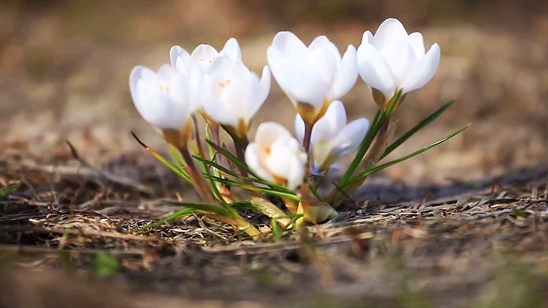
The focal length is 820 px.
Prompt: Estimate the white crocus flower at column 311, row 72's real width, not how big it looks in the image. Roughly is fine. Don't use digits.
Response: Four centimetres

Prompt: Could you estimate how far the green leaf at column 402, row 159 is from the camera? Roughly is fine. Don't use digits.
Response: Thirty-six centimetres

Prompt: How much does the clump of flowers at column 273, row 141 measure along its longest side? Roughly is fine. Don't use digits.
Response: Fourteen centimetres

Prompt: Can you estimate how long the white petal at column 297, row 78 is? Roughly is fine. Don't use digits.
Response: Three centimetres

